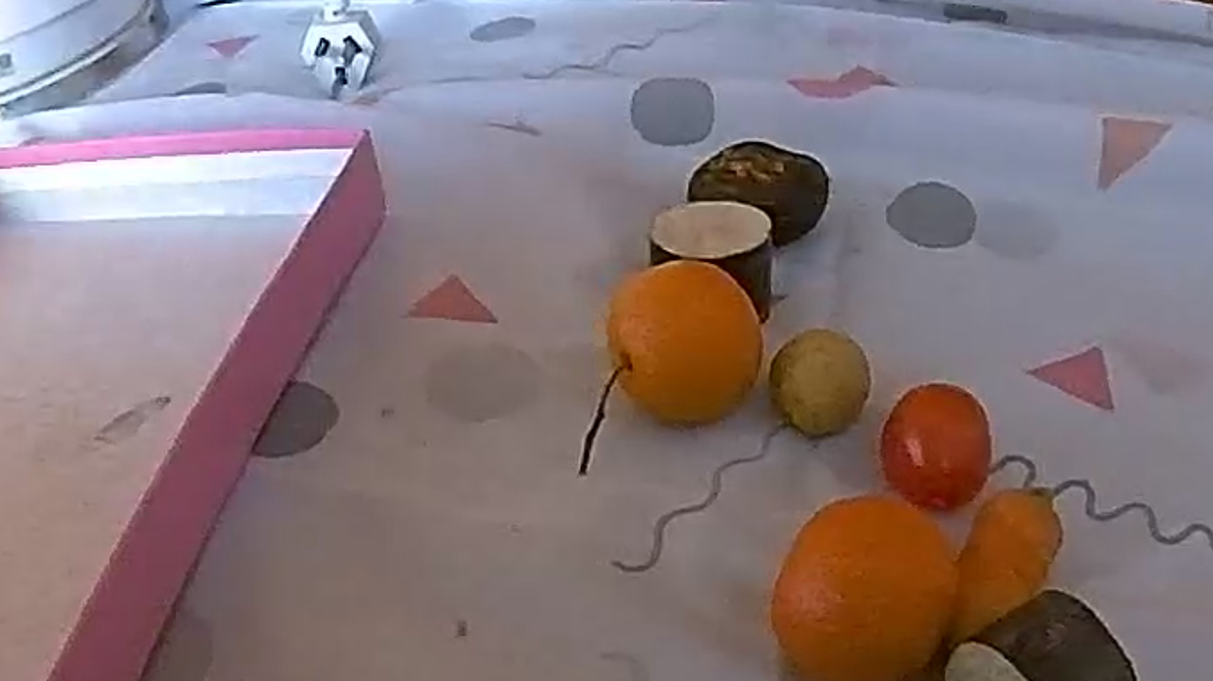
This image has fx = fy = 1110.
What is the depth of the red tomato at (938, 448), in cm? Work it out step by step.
Physical span ~ 2.7 cm
Opposite edges: (877, 448), (992, 448)
Span in pixels = 992 - 877 = 115 px
Distance from the camera = focal length * physical span / span in pixels = 1110 * 2.7 / 115 = 26.1 cm
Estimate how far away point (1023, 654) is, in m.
0.19
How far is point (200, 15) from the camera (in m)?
0.51
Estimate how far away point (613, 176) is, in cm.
37.2
